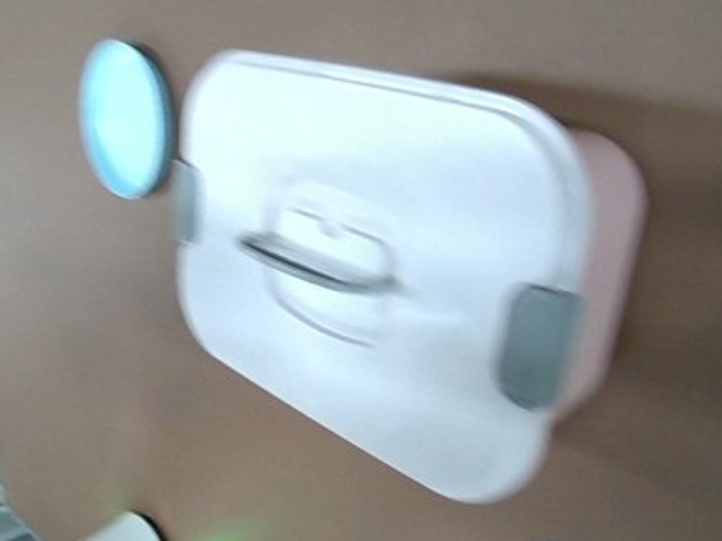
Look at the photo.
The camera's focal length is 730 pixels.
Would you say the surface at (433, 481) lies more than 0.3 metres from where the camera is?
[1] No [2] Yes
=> 2
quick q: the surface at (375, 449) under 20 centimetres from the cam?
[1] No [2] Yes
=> 1
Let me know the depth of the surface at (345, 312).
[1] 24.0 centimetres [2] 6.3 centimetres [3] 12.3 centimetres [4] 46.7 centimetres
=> 4
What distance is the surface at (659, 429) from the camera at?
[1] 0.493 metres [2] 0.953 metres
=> 1
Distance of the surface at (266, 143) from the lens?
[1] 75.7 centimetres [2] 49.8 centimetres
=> 2
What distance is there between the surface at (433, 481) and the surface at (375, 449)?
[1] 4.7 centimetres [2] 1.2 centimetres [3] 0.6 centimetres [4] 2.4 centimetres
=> 1
